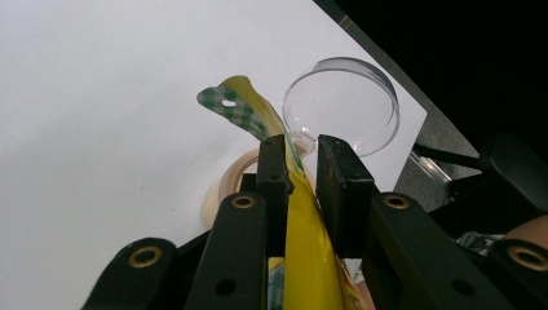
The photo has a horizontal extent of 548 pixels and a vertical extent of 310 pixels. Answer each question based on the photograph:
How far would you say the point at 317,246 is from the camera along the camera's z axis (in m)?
0.085

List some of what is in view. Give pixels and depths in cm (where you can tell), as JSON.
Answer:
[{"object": "yellow snack bag", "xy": [310, 252], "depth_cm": 8.3}, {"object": "tape roll", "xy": [233, 185]}]

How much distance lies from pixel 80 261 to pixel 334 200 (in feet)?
0.786

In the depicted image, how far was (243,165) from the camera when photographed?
0.695 feet

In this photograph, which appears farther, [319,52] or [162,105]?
[319,52]

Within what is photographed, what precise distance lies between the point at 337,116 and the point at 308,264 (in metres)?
0.140

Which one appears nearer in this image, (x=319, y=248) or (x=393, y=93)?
(x=319, y=248)

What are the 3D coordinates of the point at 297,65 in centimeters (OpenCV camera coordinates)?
(3.5, -12.3, 38.6)

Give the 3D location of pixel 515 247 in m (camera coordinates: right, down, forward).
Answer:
(0.054, 0.021, 0.062)

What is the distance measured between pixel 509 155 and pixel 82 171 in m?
0.489

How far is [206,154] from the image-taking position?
0.298 m

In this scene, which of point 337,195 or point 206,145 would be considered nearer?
point 337,195

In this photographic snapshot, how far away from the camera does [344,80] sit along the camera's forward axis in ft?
0.574

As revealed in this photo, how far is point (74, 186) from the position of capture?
0.243 metres

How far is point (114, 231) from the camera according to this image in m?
0.244

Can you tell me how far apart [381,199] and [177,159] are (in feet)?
0.799

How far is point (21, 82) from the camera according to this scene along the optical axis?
0.821 feet

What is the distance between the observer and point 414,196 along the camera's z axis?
1299mm
